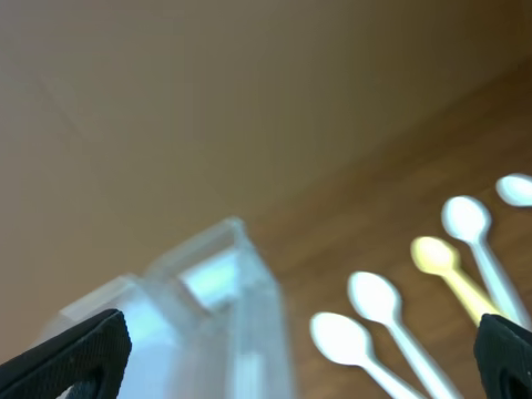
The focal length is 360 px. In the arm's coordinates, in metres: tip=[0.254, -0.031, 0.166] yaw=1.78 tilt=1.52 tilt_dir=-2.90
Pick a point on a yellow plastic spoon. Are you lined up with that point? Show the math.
Yellow plastic spoon: at (433, 254)
Spot straight below the gripper: below the picture
Gap right in the picture ≈ 0.048 m
Gap up in the picture ≈ 0.212 m
Picture right, in the arm's axes = (cos(yaw), sin(yaw)) = (cos(1.78), sin(1.78)) = (-0.208, 0.978)
Picture up, in the arm's axes = (-sin(yaw), cos(yaw)) = (-0.978, -0.208)
Move = gap right * picture right + gap up * picture up = 0.048 * (-0.208, 0.978) + 0.212 * (-0.978, -0.208) = (-0.217, 0.003) m
New position = tip + move = (0.254, -0.031) + (-0.217, 0.003) = (0.037, -0.028) m
Length of the move = sqrt((-0.217)^2 + 0.003^2) = 0.217 m
Lined up (within 0.02 m)? 0.217 >= 0.02, so no
